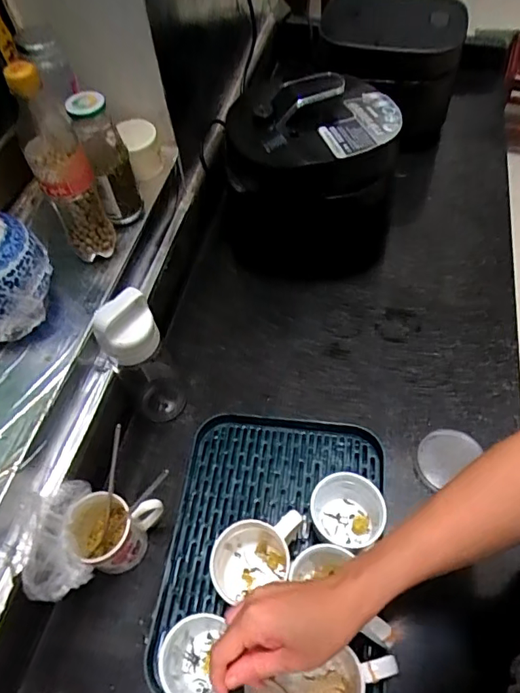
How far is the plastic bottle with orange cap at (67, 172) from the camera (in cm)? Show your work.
Endpoints: (9, 64), (107, 258)
Physical span ≈ 25.8 cm
Span in the image = sqrt((107 - 9)^2 + (258 - 64)^2) = 217 px
Focal length ≈ 490 px
Depth = focal length * physical span / span in the image = 490 * 25.8 / 217 = 58.3 cm
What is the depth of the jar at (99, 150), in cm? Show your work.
Endpoints: (81, 91), (133, 223)
Physical span ≈ 18.4 cm
Span in the image = sqrt((133 - 81)^2 + (223 - 91)^2) = 142 px
Depth = focal length * physical span / span in the image = 490 * 18.4 / 142 = 63.5 cm
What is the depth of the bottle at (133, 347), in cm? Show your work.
Endpoints: (114, 297), (165, 423)
Physical span ≈ 17.6 cm
Span in the image = sqrt((165 - 114)^2 + (423 - 297)^2) = 136 px
Depth = focal length * physical span / span in the image = 490 * 17.6 / 136 = 63.4 cm
